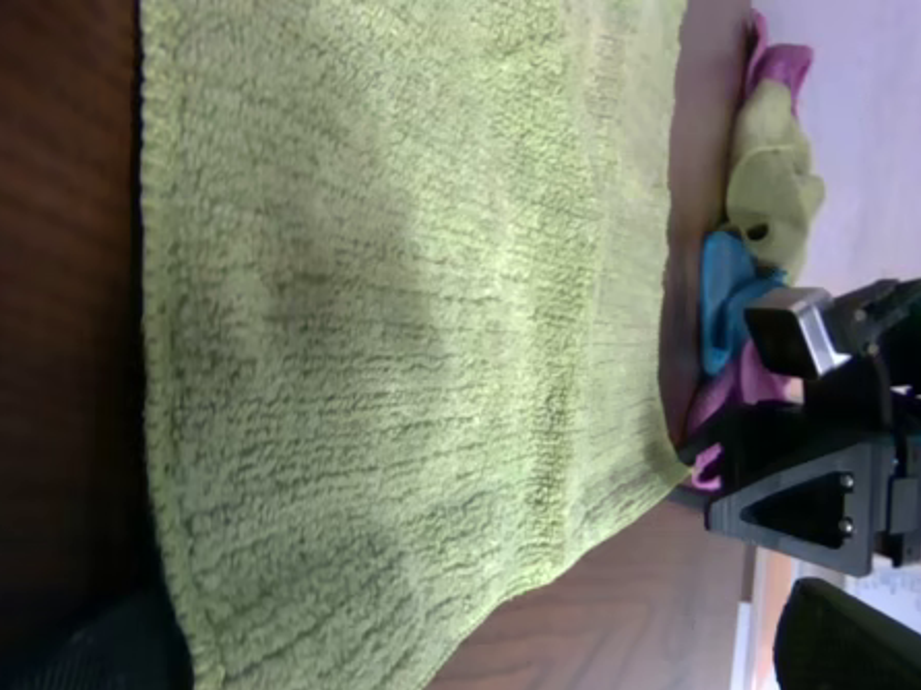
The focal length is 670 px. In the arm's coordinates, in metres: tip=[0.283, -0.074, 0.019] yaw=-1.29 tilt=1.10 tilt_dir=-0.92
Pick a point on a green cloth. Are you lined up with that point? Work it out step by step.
Green cloth: pixel (407, 145)
Where the gripper would land if lowered vertically: (279, 562)
Offset right in the picture ≈ 0.041 m
Offset up in the picture ≈ 0.074 m
Picture right, in the arm's axes = (cos(yaw), sin(yaw)) = (cos(-1.29), sin(-1.29)) = (0.277, -0.961)
Picture up, in the arm's axes = (-sin(yaw), cos(yaw)) = (0.961, 0.277)
Move = offset right × picture right + offset up × picture up = 0.041 × (0.277, -0.961) + 0.074 × (0.961, 0.277) = (0.082, -0.019) m
Goal = tip + move = (0.283, -0.074) + (0.082, -0.019) = (0.365, -0.093) m
Distance to move = √(0.082² + (-0.019)²) = 0.084 m
Lined up (within 0.02 m)? 0.084 ≥ 0.02, so no
